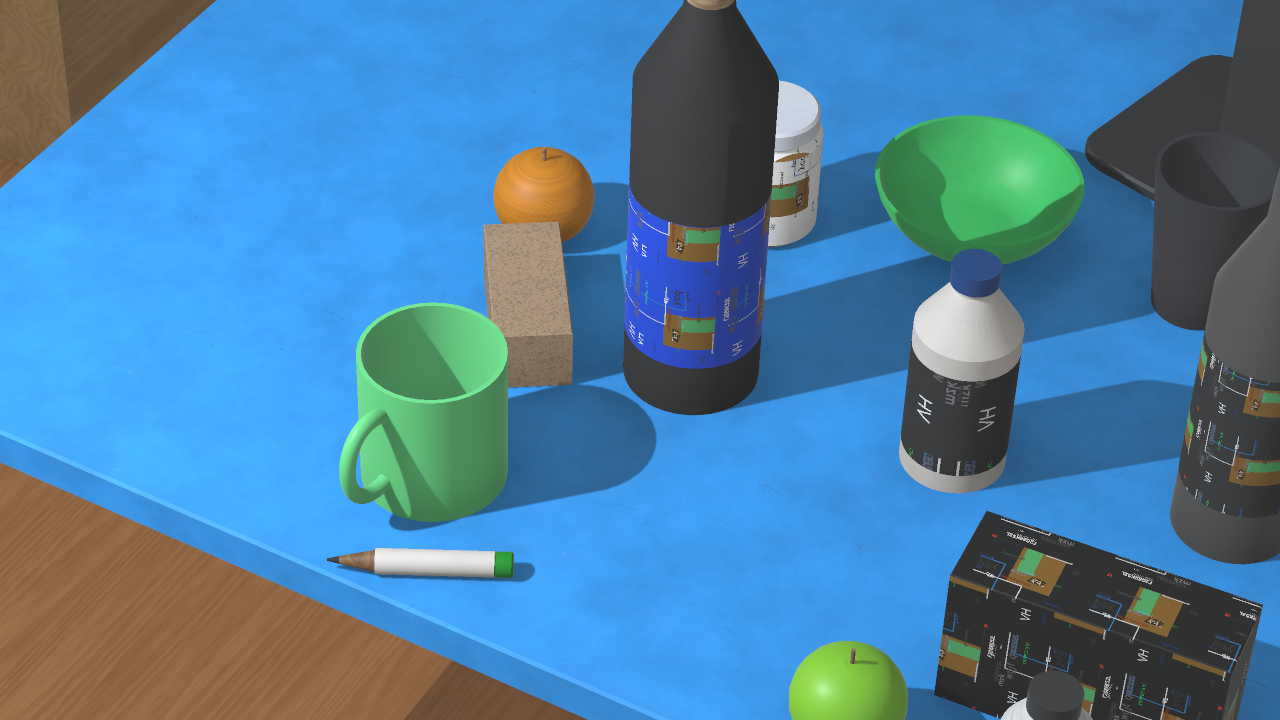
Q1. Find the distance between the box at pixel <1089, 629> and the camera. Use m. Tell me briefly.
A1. Roughly 1.77m from the viewpoint.

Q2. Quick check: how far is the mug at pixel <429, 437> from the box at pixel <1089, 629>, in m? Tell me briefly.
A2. Looks like 0.41m.

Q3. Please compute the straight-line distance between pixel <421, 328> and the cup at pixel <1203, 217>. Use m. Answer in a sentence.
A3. It comes to 0.50m.

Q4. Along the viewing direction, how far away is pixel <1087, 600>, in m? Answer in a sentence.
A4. Pixel <1087, 600> sits about 1.78m away.

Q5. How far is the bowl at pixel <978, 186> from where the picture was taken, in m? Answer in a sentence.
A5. The camera is 2.20m from the bowl at pixel <978, 186>.

